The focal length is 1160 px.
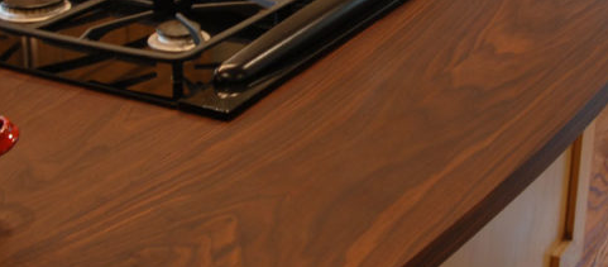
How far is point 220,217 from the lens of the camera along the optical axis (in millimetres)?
1067

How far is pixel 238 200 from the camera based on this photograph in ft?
3.59

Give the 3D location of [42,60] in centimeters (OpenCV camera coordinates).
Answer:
(-31, -9, 137)

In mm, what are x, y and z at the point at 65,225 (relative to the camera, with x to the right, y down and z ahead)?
(-216, 84, 1045)

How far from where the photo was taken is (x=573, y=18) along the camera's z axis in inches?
61.2

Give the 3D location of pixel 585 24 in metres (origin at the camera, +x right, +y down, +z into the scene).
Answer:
(0.36, -0.14, 1.53)

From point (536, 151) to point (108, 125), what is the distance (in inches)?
17.6

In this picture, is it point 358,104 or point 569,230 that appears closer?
point 358,104

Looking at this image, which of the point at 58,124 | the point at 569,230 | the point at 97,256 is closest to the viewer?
the point at 97,256

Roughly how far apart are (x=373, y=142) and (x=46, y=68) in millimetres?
409

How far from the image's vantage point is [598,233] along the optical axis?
9.07 ft

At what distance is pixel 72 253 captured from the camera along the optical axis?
39.5 inches

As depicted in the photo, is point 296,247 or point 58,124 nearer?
point 296,247

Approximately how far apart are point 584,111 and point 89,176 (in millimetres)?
553

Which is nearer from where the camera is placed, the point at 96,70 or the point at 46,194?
the point at 46,194

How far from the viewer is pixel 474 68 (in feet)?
4.57

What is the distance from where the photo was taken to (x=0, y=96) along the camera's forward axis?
1.29 meters

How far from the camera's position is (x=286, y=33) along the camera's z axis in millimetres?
1379

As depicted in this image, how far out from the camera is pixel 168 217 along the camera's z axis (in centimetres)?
106

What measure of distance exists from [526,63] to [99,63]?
0.51 m

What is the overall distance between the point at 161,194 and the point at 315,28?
386 millimetres

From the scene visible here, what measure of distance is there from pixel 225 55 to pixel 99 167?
0.92ft

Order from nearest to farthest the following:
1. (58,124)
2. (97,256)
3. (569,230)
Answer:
(97,256) → (58,124) → (569,230)
